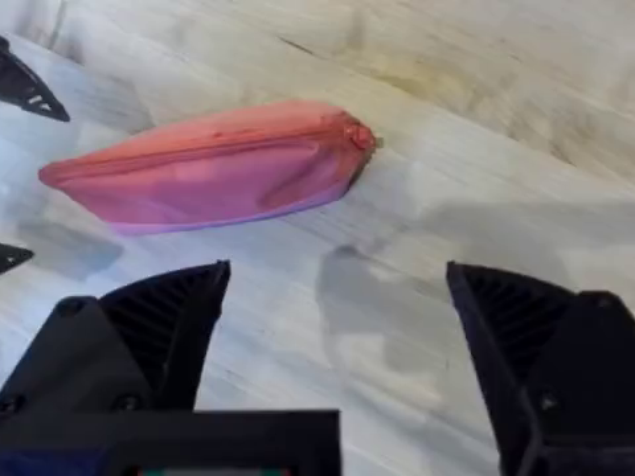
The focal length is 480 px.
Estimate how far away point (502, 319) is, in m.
0.143
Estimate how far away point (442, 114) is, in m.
0.382
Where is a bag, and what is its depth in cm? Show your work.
Position in the image: (250, 164)
Opposite edges: (72, 197), (375, 141)
Apparent size = √((375 - 72)² + (197 - 141)²) = 308 px
Physical size ≈ 22.1 cm
Distance = focal length × physical size / apparent size = 480 × 22.1 / 308 = 34.4 cm
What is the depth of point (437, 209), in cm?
38.4
